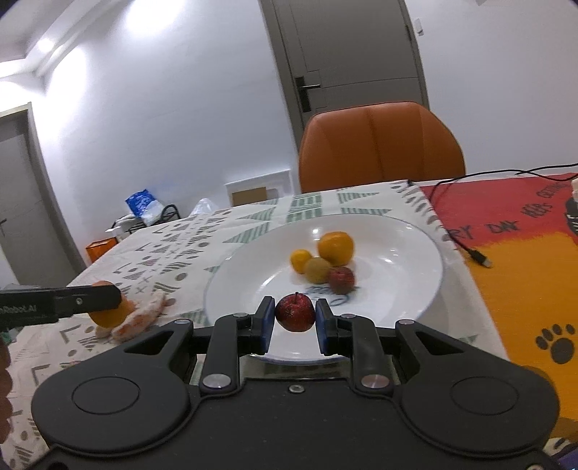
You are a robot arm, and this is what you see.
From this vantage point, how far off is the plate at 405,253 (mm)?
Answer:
240
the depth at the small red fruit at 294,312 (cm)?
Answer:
11.9
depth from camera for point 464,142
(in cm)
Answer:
109.4
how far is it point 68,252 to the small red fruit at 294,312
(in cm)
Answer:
306.2
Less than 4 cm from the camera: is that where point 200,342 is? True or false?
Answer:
False.
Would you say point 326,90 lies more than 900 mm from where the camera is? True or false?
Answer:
True.
